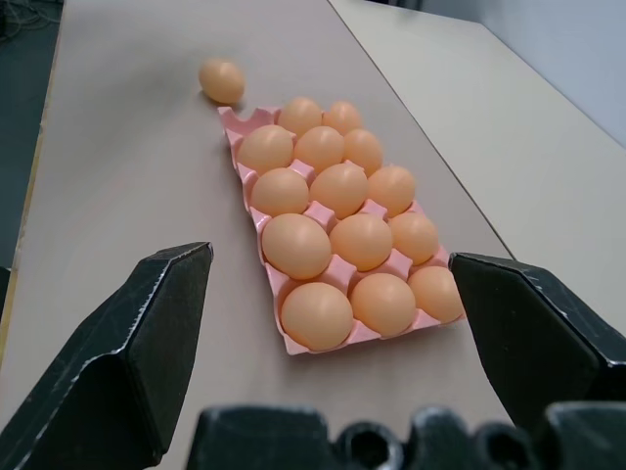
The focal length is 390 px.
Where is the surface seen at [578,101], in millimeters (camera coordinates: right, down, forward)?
(454, -219, 650)

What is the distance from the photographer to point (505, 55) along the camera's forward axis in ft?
2.524

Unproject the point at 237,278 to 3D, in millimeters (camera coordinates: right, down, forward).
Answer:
(-48, 31, 258)

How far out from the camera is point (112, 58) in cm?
39.3

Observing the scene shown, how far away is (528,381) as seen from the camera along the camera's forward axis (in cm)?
7.1

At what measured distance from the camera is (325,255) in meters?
0.236

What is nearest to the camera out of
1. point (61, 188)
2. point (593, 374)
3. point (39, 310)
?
point (593, 374)

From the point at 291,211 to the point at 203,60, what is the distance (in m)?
0.273

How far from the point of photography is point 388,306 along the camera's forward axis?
0.228 metres

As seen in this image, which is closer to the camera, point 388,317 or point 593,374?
point 593,374

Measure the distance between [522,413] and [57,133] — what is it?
1.147ft

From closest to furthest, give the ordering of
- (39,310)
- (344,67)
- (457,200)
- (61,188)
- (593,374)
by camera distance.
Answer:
(593,374), (39,310), (61,188), (457,200), (344,67)

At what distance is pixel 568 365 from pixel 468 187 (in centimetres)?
37.2

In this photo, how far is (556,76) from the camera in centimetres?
68.4

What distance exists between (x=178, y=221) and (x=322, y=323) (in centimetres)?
13.3

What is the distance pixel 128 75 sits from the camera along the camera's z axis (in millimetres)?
378

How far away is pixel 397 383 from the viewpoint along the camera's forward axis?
23.3 centimetres

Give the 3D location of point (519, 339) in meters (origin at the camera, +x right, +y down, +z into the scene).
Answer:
(0.040, 0.021, 0.073)

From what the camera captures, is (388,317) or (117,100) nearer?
(388,317)

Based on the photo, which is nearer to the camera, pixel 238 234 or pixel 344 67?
pixel 238 234

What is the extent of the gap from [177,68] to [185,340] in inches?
15.80

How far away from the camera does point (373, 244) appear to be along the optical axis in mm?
253
